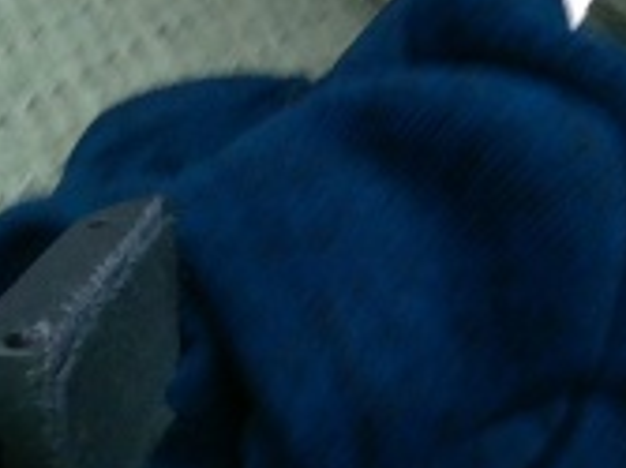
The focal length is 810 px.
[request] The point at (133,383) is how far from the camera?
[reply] I'd say 0.088 metres.
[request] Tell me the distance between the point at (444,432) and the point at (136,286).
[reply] The distance is about 0.074 metres.
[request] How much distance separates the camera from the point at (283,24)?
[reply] Depth: 0.272 metres.
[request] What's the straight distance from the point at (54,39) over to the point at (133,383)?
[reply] 0.212 metres
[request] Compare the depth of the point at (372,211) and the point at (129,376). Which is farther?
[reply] It's the point at (372,211).
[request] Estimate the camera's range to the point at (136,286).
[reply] About 0.088 metres.
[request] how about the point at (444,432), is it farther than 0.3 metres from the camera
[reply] no
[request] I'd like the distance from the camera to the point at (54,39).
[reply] I'd say 0.273 metres.
